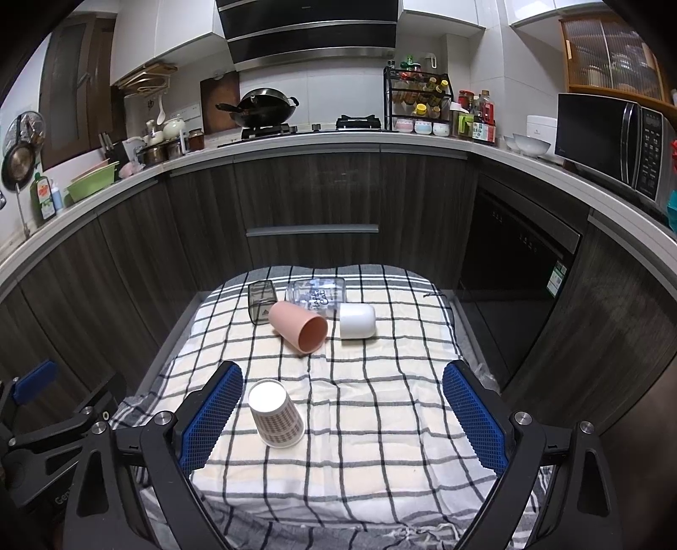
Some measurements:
If a level laser beam moves downward across the image from its top, which of the pink cup at [301, 327] or the paper cup at [280, 426] does it cross first?
Answer:
the pink cup
In 'the pink cup at [301, 327] is ___ the camera than the paper cup at [280, 426]', which phrase, farther from or closer to, would make the sentence right?
Answer:
farther from
